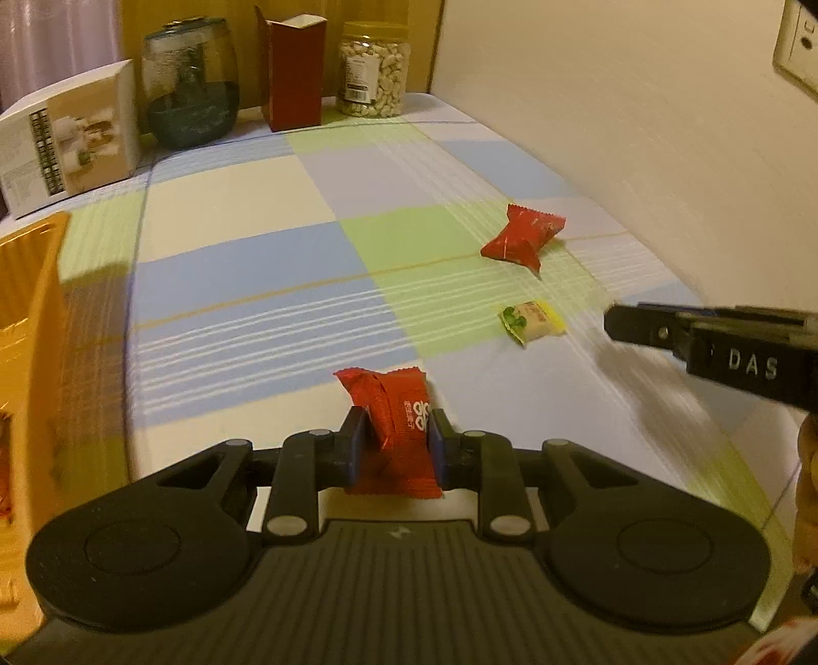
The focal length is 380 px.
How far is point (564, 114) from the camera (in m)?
0.383
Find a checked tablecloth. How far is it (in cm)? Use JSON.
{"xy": [246, 266], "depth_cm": 25.5}
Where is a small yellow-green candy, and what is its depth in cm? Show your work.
Position in the image: (532, 323)
Endpoints: (526, 301), (537, 339)
Size in the image = √((537 - 526)² + (339 - 301)²) = 40 px
Real size ≈ 2.5 cm
Depth = focal length · real size / size in the image = 380 · 2.5 / 40 = 23.8 cm
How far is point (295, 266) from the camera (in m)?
0.259
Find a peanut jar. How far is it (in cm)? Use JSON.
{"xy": [373, 77], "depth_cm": 42.9}
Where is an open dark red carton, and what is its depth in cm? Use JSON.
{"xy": [294, 77], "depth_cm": 37.6}
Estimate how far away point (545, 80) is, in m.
0.385
